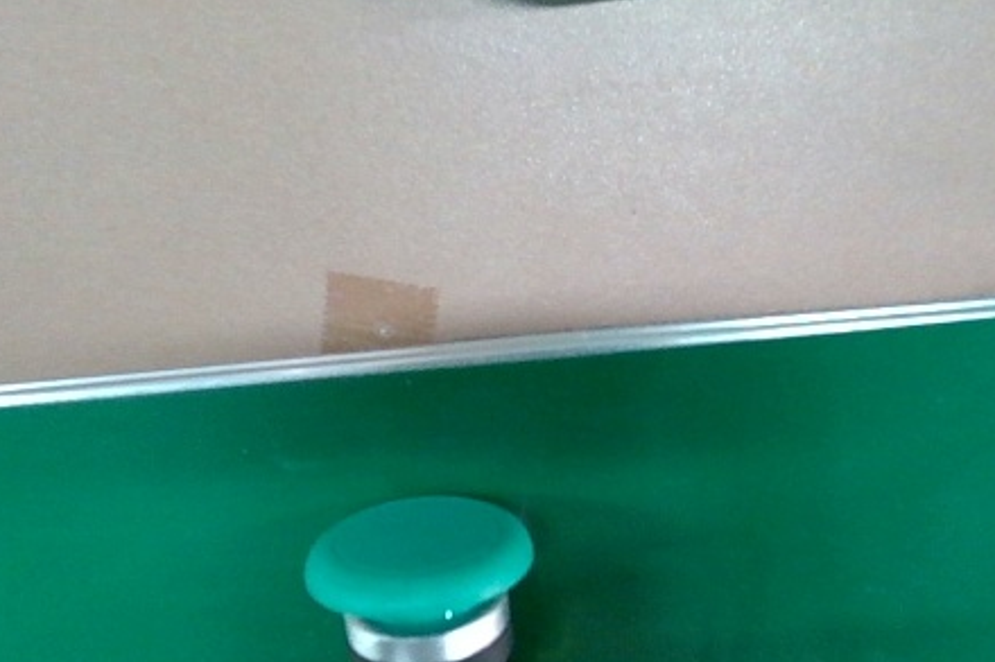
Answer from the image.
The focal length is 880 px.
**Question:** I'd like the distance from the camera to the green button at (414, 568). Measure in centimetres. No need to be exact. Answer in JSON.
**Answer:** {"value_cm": 15}

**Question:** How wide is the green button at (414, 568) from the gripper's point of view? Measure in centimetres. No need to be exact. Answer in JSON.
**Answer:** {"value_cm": 4}

